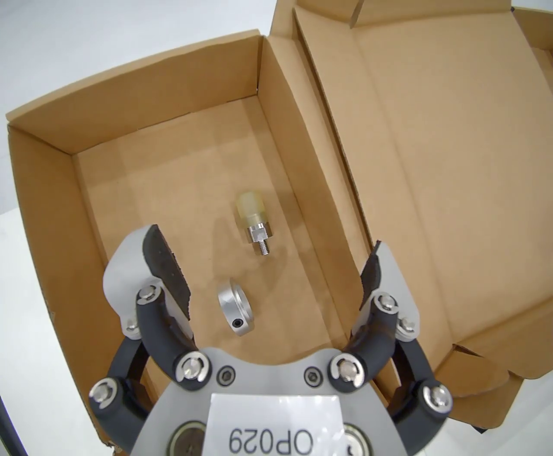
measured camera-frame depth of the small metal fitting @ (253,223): 19.0 centimetres
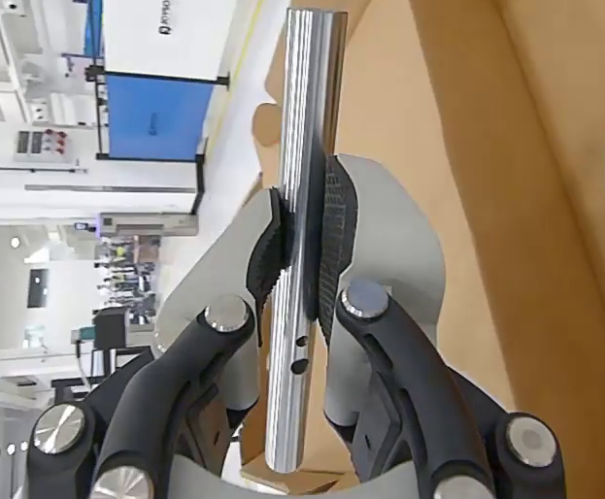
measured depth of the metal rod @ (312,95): 10.8 centimetres
